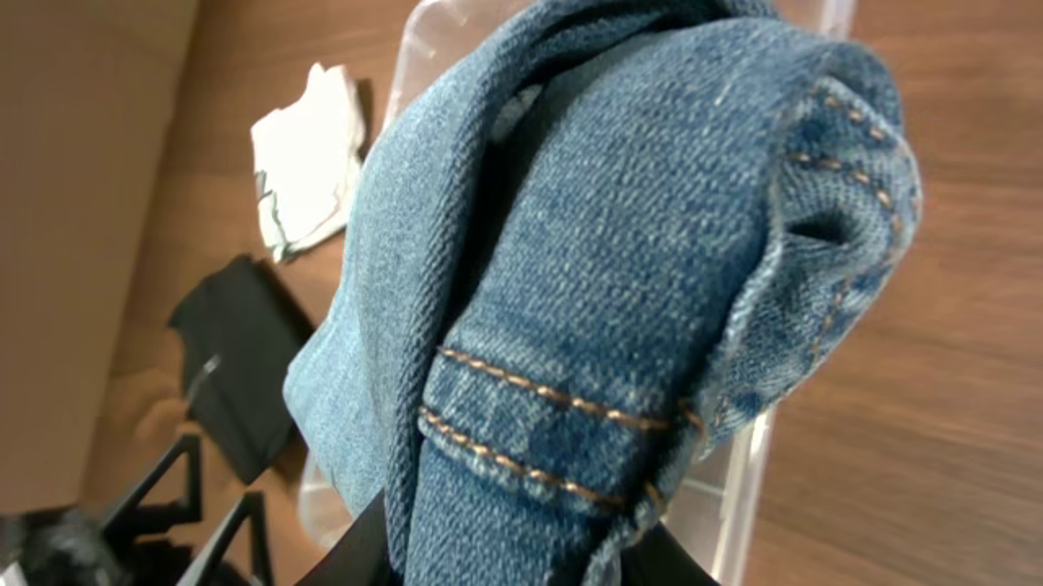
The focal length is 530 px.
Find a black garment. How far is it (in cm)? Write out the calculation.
Pixel: (240, 324)
Edge pixels: (190, 407), (307, 321)
Apparent size = √((307 − 190)² + (407 − 321)²) = 145 px
True size ≈ 15.9 cm
Depth = focal length × true size / apparent size = 530 × 15.9 / 145 = 58.1 cm
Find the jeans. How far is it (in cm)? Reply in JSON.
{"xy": [636, 214], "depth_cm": 6.0}
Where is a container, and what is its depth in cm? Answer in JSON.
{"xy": [708, 520], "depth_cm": 35.6}
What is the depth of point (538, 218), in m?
0.06
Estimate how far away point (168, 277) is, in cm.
71.8
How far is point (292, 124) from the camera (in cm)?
57.4
